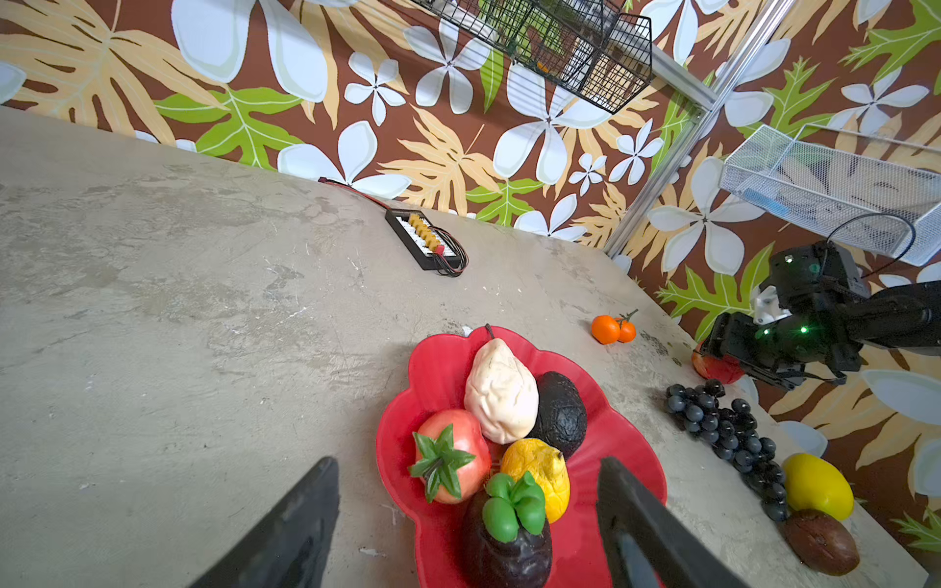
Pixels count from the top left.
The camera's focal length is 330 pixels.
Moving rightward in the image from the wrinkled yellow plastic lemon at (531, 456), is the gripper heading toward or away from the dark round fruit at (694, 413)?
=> Toward.
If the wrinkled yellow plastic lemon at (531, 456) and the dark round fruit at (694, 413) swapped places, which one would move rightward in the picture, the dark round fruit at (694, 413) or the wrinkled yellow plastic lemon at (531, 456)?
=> The wrinkled yellow plastic lemon.
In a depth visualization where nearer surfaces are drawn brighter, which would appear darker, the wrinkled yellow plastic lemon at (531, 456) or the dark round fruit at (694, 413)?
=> The dark round fruit.
